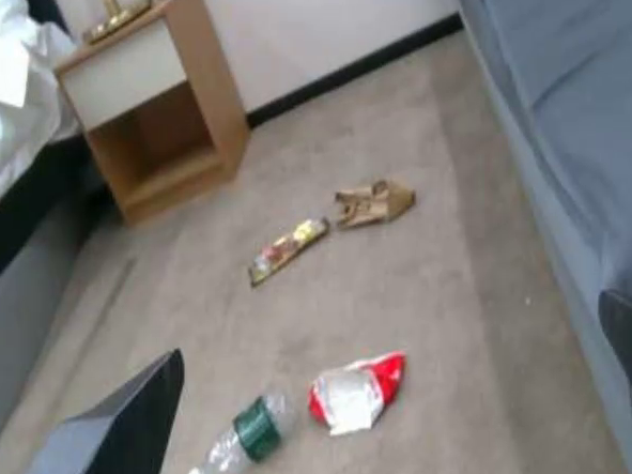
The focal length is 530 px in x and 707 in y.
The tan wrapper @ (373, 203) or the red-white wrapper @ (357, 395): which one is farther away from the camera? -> The tan wrapper.
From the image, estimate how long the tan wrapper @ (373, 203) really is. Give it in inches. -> 7 in.
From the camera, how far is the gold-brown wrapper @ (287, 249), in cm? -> 120 cm.
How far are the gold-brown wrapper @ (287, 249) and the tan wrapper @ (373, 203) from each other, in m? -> 0.22 m.
